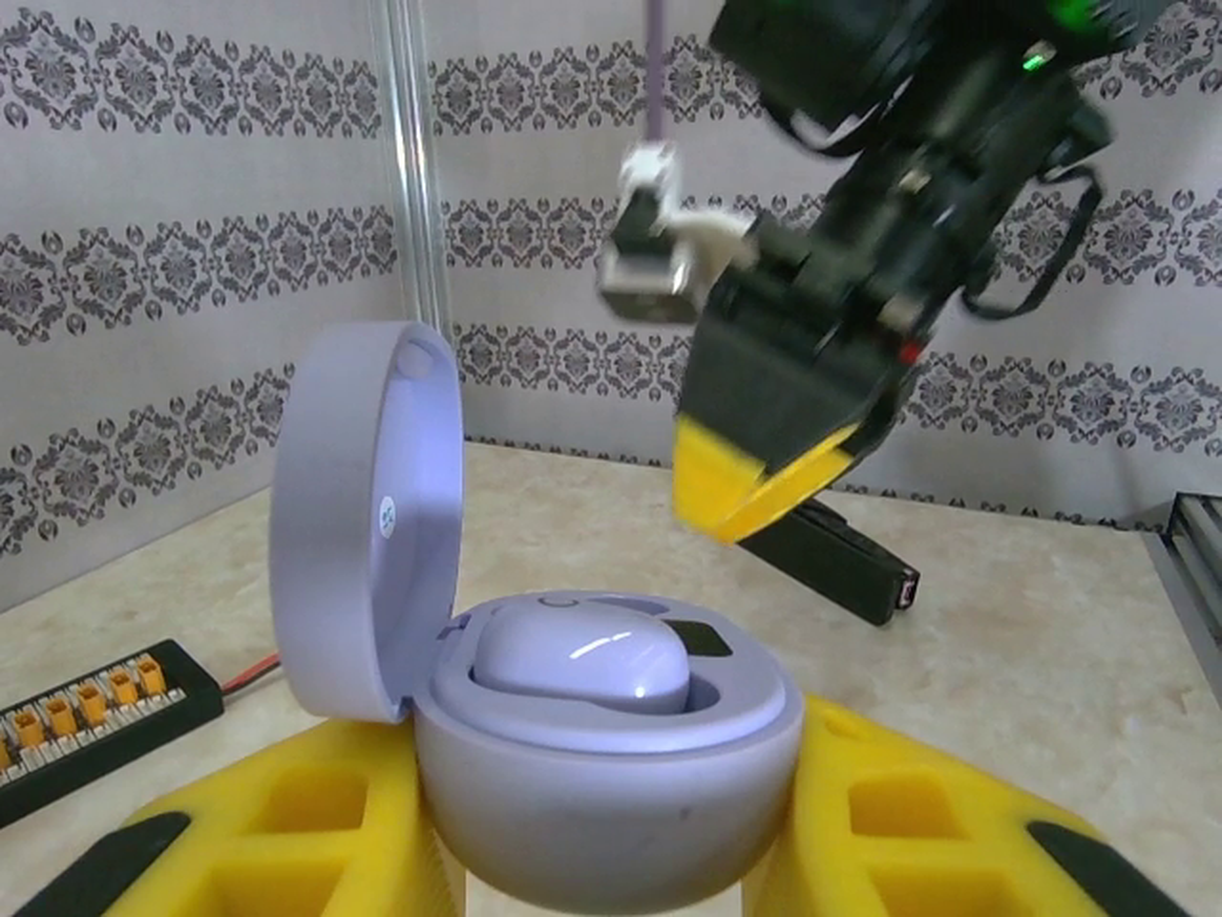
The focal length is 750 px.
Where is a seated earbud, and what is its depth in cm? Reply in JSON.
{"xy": [579, 650], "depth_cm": 7.8}
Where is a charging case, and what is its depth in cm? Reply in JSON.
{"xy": [583, 807], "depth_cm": 6.5}
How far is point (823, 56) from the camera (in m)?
0.249
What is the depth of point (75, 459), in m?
0.534
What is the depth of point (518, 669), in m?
0.077
